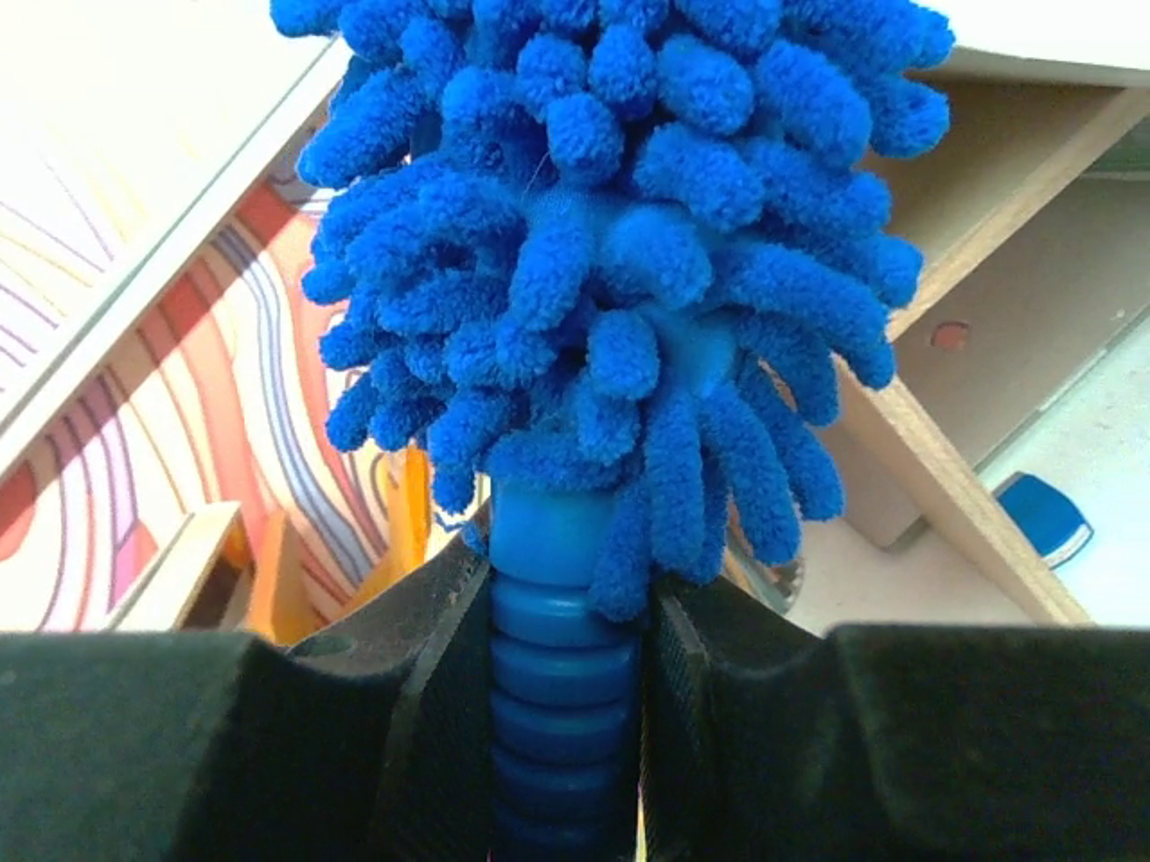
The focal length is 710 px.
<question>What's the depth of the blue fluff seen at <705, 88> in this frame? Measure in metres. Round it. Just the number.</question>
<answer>0.08</answer>
